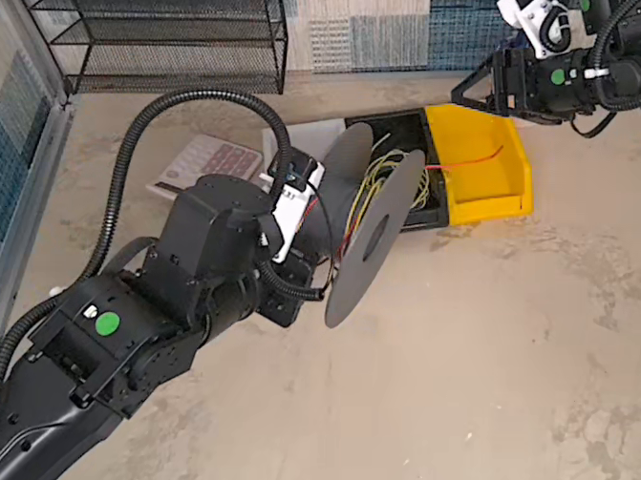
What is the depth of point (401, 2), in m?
1.172
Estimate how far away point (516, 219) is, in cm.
104.4
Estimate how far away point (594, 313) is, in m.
0.957
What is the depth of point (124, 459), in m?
0.837
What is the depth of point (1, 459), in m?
0.418
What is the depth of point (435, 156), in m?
1.030
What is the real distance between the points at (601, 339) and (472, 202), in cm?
24.9
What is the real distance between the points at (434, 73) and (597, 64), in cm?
65.3
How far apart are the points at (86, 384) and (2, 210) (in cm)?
76.3
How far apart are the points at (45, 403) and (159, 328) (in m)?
0.076
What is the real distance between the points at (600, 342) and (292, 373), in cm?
39.6
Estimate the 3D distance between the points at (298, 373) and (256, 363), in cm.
5.7
